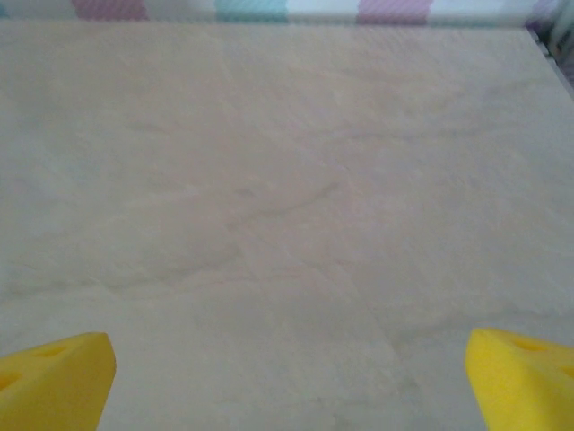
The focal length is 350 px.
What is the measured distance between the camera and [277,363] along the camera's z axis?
20.9cm

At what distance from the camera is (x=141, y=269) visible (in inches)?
9.50

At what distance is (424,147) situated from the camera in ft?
1.01

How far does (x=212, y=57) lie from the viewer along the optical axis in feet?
1.25

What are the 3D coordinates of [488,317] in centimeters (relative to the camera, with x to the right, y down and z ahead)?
(13.2, 6.5, 22.5)

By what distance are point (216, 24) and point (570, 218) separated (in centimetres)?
40.9

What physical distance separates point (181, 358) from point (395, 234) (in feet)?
0.55

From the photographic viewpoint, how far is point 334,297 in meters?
0.23

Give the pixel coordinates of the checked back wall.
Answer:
(287,9)

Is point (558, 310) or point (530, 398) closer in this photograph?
point (530, 398)

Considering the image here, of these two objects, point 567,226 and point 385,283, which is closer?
point 385,283

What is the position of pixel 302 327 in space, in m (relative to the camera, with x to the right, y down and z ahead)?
(0.012, 0.069, 0.221)

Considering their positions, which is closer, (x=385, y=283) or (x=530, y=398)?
(x=530, y=398)

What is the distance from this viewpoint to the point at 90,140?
31.0 cm

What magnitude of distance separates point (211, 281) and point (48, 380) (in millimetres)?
168

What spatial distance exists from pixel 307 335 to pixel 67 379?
160mm

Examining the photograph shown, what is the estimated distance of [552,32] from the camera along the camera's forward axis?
17.07 inches

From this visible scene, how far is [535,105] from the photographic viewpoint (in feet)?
1.12
